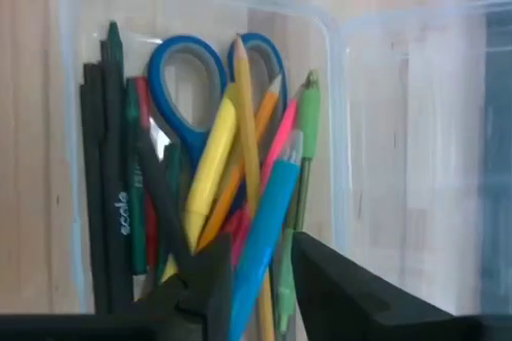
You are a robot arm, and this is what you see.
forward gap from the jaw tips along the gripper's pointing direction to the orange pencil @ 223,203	5.5 cm
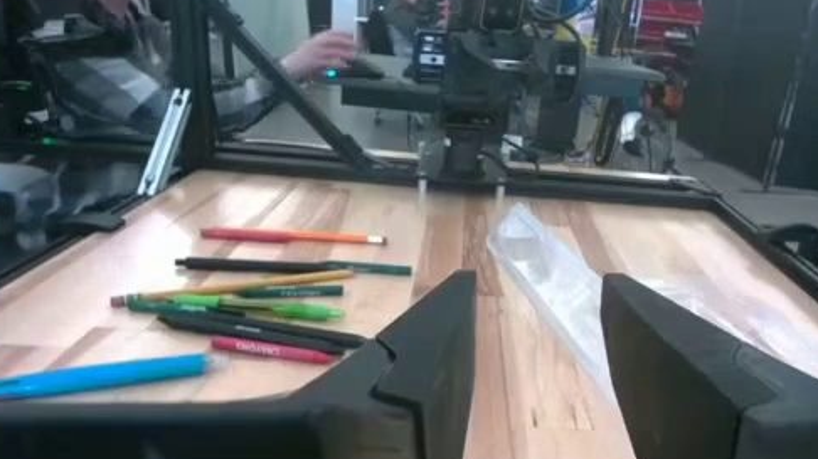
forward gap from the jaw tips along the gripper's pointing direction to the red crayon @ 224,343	22.7 cm
